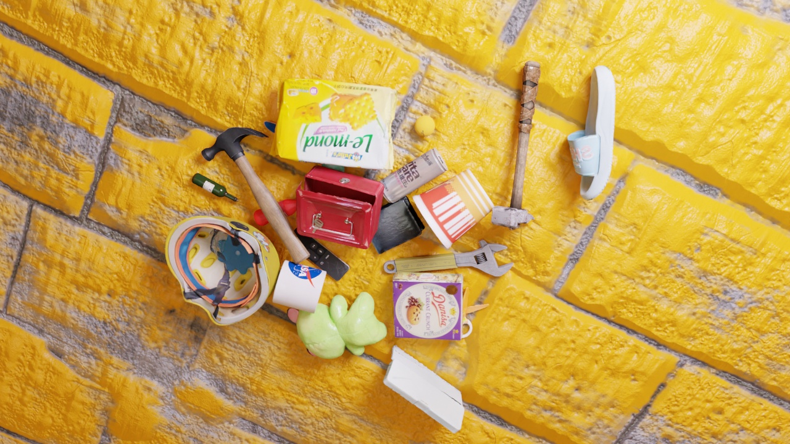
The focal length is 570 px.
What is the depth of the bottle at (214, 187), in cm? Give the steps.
Edges: (192, 177), (237, 200)
Actual size ≈ 10.8 cm
Apparent size = √((237 − 192)² + (200 − 177)²) = 51 px
Distance = focal length × actual size ÷ apparent size = 570 × 10.8 ÷ 51 = 120.7 cm
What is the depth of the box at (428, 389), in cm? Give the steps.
Edges: (389, 364), (463, 417)
Actual size ≈ 19.8 cm
Apparent size = √((463 − 389)² + (417 − 364)²) = 91 px
Distance = focal length × actual size ÷ apparent size = 570 × 19.8 ÷ 91 = 124.0 cm
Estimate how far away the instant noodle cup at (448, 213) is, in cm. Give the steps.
Edges: (426, 224), (481, 185)
Actual size ≈ 13.2 cm
Apparent size = √((481 − 426)² + (224 − 185)²) = 67 px
Distance = focal length × actual size ÷ apparent size = 570 × 13.2 ÷ 67 = 112.3 cm
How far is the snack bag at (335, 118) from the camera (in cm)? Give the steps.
Edges: (276, 124), (391, 124)
Actual size ≈ 22.4 cm
Apparent size = 391 − 276 = 115 px
Distance = focal length × actual size ÷ apparent size = 570 × 22.4 ÷ 115 = 111.0 cm
